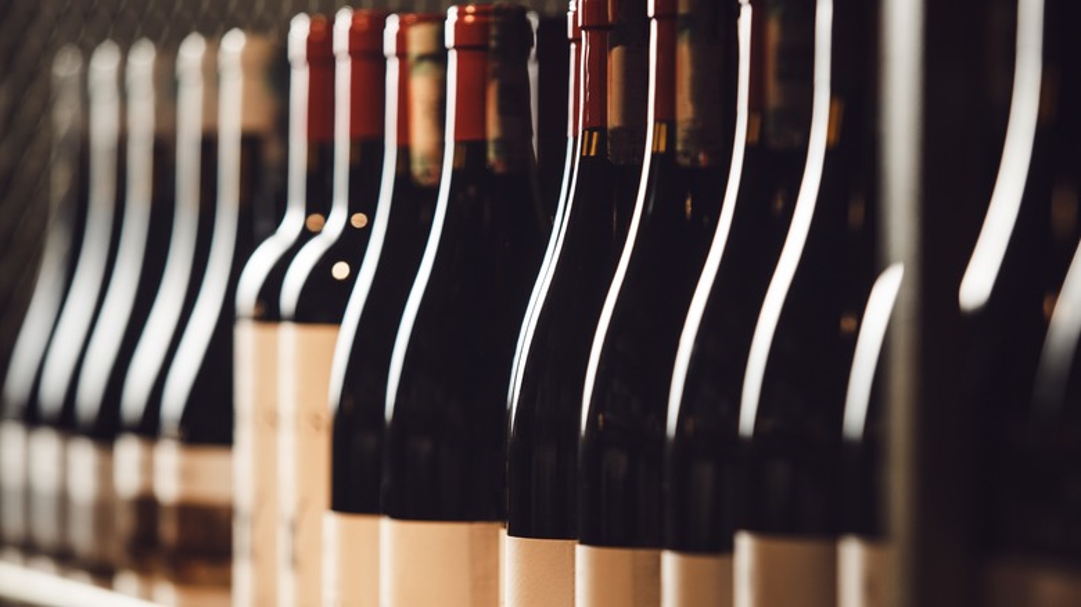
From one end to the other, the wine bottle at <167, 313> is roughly 30.7 centimetres.
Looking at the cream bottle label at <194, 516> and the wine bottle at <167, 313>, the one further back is the wine bottle.
